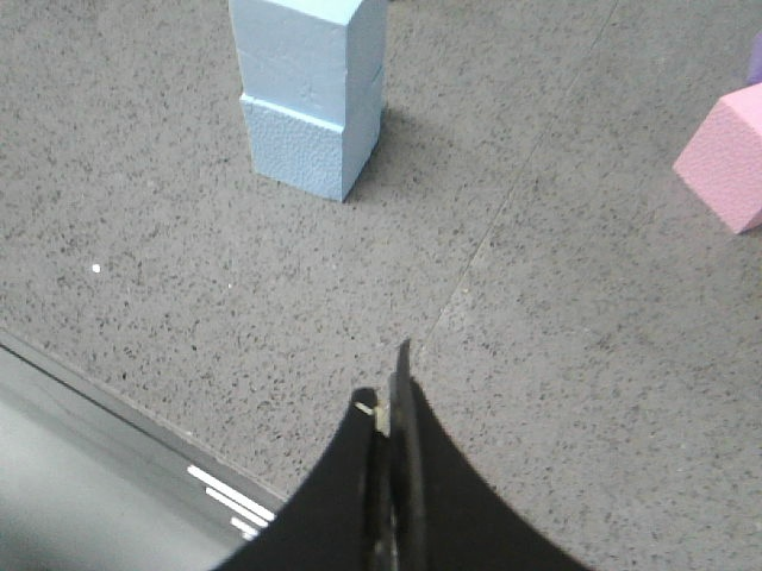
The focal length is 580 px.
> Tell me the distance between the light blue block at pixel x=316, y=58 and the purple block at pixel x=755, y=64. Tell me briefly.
About 35.8 centimetres.
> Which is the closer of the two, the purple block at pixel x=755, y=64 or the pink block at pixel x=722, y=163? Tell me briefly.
The pink block is the nearer one.
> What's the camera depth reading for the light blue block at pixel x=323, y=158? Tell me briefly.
About 32.9 centimetres from the camera.
